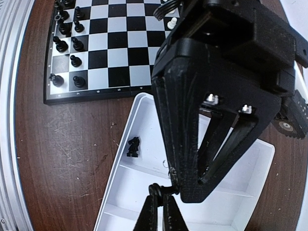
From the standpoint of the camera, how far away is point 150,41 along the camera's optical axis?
10.03 inches

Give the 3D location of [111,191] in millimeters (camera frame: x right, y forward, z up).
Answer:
(-68, 244, -121)

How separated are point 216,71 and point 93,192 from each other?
26.2 cm

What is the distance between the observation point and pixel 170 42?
8.5 centimetres

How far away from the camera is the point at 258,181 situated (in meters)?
0.260

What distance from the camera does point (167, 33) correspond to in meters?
0.260

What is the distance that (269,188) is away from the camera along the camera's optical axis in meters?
0.298

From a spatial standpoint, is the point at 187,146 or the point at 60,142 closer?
the point at 187,146

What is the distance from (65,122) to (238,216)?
1.207 ft

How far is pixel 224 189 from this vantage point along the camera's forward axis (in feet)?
0.864

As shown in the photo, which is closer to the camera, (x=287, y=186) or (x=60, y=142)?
(x=60, y=142)

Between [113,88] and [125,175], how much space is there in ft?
0.445

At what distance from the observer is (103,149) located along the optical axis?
250 mm

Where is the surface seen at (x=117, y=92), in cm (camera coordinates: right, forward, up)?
(-5.4, 24.3, 3.4)

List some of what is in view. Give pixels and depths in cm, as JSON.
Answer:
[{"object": "board", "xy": [117, 57], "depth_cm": 24.5}]

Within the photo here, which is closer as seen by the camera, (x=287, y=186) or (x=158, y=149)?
(x=158, y=149)

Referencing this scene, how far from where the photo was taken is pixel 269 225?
29.6 cm

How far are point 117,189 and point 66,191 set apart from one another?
0.296 feet
